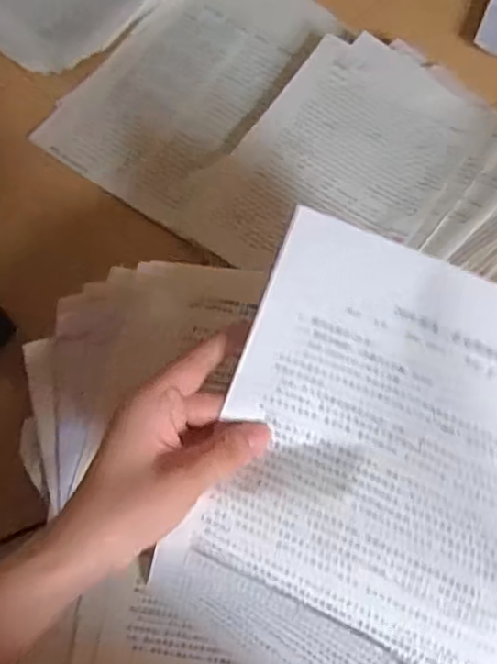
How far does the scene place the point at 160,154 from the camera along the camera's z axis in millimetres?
631

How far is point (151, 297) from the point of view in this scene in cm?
42.3

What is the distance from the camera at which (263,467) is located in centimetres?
30.6

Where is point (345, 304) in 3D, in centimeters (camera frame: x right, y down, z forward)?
(4.8, -1.3, 29.3)

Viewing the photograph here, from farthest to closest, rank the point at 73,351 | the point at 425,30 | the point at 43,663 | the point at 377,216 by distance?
the point at 425,30 → the point at 377,216 → the point at 73,351 → the point at 43,663

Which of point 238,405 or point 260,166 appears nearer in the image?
point 238,405

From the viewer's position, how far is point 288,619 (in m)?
0.309

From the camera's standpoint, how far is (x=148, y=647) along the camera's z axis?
1.195 feet

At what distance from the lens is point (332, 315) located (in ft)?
0.966

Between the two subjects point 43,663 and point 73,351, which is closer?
point 43,663

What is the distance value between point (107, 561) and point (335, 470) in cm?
11.7

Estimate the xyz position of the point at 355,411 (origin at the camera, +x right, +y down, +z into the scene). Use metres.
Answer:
(0.055, 0.041, 0.302)

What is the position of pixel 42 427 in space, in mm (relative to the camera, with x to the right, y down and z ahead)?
(-136, 65, 413)

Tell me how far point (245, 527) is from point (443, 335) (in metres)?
0.135

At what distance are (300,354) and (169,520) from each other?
102mm

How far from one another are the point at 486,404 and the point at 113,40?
0.605 meters

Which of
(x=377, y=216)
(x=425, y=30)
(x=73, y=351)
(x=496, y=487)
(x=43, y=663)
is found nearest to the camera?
(x=496, y=487)

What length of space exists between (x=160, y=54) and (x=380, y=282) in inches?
20.14

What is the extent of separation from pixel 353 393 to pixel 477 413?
60 millimetres

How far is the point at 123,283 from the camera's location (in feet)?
1.418

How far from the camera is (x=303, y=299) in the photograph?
294mm

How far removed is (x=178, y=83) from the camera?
669mm

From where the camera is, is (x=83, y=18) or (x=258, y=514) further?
(x=83, y=18)
